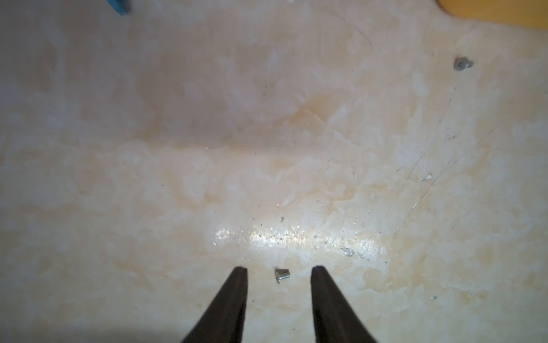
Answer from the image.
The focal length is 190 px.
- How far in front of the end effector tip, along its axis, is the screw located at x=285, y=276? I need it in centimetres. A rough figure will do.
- 8 cm ahead.
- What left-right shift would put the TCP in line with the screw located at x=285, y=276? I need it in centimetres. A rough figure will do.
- Just about 1 cm right.
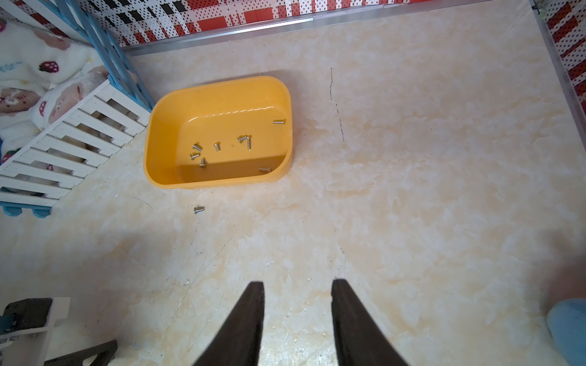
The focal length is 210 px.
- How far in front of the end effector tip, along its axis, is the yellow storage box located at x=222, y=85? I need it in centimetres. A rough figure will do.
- 31 cm ahead.
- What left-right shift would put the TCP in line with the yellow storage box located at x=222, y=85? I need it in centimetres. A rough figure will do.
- Just about 12 cm left.
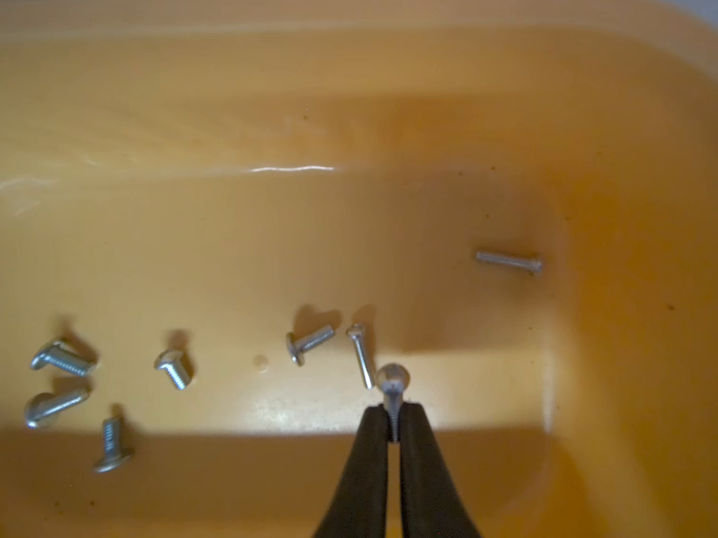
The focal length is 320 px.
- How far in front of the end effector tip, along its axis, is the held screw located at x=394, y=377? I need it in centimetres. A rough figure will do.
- 2 cm ahead.
